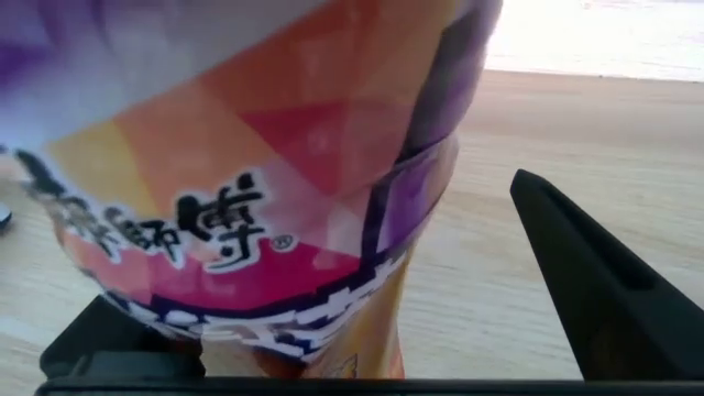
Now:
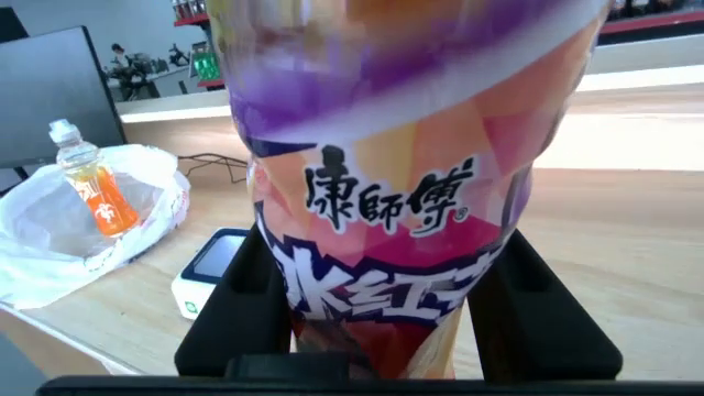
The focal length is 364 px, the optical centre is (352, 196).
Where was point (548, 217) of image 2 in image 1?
[485, 131]
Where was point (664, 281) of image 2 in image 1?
[676, 231]
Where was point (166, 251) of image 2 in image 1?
out of view
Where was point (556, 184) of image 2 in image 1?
[491, 86]
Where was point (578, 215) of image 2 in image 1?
[527, 128]
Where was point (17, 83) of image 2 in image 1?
out of view
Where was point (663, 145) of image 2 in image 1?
[642, 31]
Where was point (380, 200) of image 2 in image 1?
moved
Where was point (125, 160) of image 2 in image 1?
out of view
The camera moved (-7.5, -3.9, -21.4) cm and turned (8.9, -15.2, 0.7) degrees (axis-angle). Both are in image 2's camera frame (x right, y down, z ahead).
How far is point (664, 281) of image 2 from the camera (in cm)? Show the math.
In image 1: (676, 231)
Lens distortion: small
Without the rotation = (676, 231) rotated by (-8.9, 15.2, -0.7) degrees = (929, 308)
Parallax in x = 929 − 664 = 265 px
Pixels from centre = 929 − 352 = 577 px
Depth = (focal length × move right − pixels from centre × move ahead) ÷ parallax = (364 × (-7.5) − 577 × (-21.4)) ÷ 265 = (-2730 − (-12347.8)) ÷ 265 = 9617.8 ÷ 265 = 36.3 cm
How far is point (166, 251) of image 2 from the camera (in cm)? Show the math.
In image 1: out of view, so can't triangulate
Depth by eye ≈ 64.3 cm
